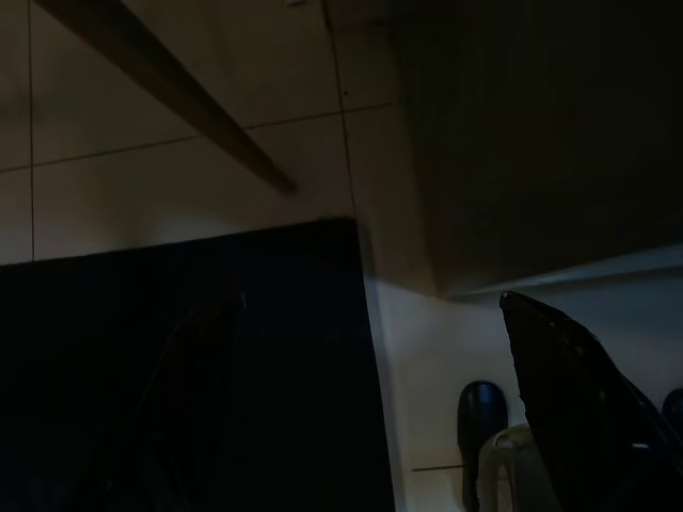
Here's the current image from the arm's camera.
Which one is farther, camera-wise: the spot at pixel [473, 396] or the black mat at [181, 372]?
The spot at pixel [473, 396].
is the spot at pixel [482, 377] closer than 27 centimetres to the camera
No.
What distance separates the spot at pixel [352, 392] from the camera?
64.6 centimetres.
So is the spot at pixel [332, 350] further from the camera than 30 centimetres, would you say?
Yes.
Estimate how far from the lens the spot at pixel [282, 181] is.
65.3 centimetres.
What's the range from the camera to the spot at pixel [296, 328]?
66.4 centimetres.
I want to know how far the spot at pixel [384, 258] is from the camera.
66.2 centimetres.
